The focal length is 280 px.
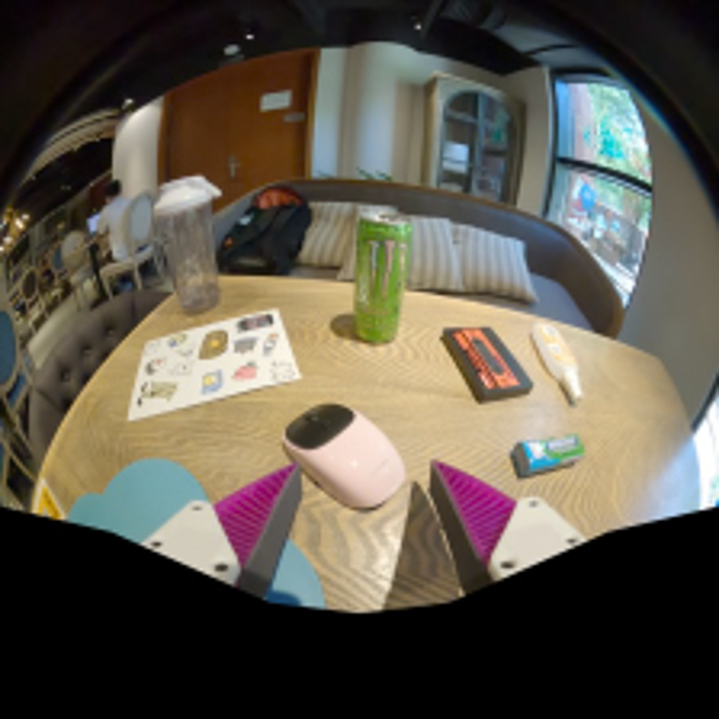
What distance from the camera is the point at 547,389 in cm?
29.6

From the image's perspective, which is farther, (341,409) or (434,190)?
(434,190)

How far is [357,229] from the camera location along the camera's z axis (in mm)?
269

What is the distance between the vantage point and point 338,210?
1172 millimetres

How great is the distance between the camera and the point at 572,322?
2.810 ft

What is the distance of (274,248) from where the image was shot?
39.95 inches

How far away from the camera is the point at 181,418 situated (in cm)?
23.8

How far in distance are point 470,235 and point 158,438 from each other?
4.163 ft

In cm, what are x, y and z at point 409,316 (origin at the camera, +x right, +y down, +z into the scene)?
(7.1, -6.2, 40.0)

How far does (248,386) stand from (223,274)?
0.961 m

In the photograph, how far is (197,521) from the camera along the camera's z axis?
0.080 metres

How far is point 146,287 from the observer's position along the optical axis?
2.090 metres

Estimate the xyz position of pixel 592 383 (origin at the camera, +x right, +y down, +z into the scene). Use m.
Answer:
(0.346, 0.037, 0.307)

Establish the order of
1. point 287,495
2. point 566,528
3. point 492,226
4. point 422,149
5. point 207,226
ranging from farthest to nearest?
1. point 422,149
2. point 492,226
3. point 207,226
4. point 287,495
5. point 566,528

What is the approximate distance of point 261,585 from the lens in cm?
7.0

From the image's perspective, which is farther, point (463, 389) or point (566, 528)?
point (463, 389)

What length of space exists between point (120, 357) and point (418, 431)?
42.2cm

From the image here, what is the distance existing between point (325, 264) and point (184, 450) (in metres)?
0.980

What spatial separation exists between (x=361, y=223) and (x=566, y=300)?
118.5 centimetres

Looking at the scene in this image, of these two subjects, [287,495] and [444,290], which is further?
[444,290]

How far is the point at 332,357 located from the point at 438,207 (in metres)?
1.192

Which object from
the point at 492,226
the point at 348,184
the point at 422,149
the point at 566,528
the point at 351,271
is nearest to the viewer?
the point at 566,528

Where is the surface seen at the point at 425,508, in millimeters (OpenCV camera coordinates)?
(51, 116, 192)
